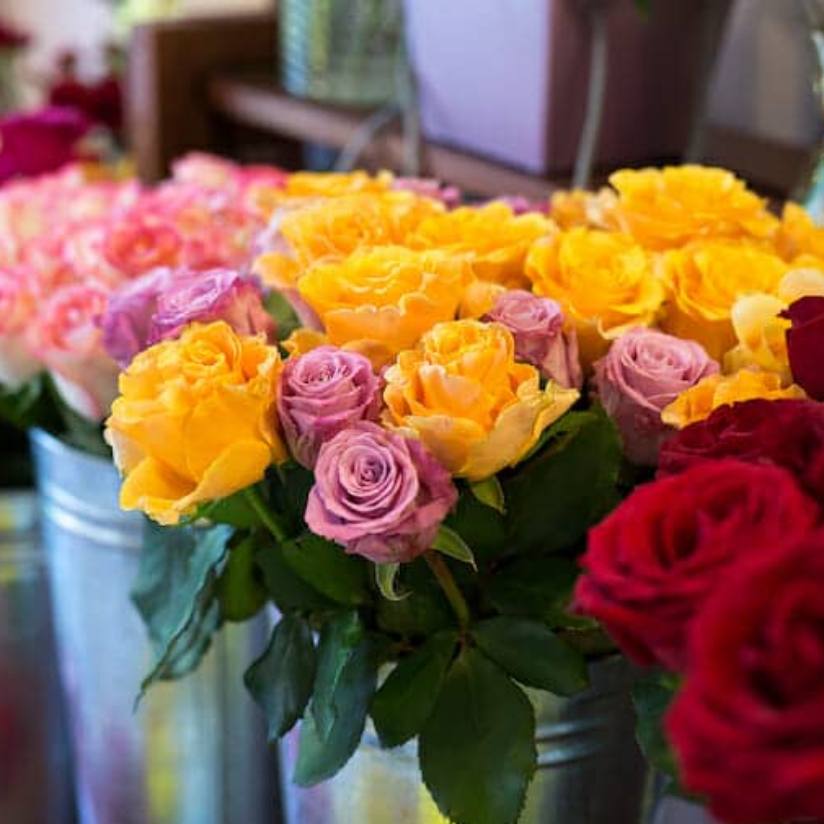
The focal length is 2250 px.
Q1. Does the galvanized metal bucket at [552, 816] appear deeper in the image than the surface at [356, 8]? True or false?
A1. False

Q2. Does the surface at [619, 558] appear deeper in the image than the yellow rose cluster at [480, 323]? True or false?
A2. False

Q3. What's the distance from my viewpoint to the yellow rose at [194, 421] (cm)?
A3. Looks like 86.3 centimeters.

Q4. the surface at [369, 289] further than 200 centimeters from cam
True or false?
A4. False

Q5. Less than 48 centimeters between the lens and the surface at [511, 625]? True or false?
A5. False

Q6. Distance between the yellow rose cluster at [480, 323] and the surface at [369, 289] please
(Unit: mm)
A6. I'd say 51 millimeters.

